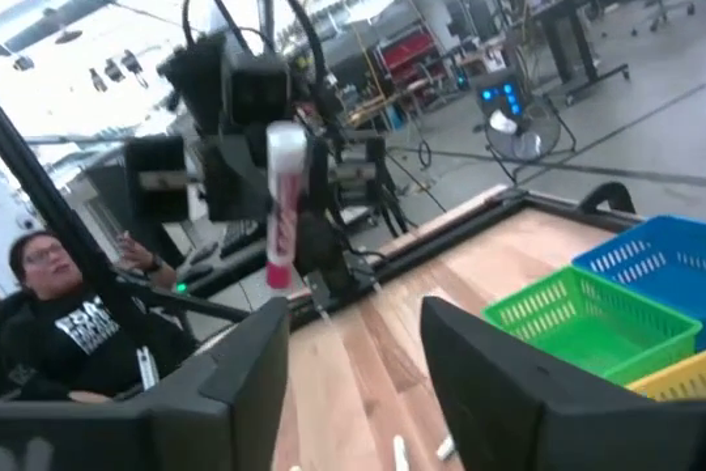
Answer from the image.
[request] Give me the in-plane correction for aiming the gripper at the yellow bin seen at (697, 378).
[reply] Needs 255 millimeters right and 138 millimeters down to point at the yellow bin seen at (697, 378).
[request] how far ahead of the gripper tips is the yellow bin seen at (697, 378) along its axis
[reply] Still 144 millimeters.
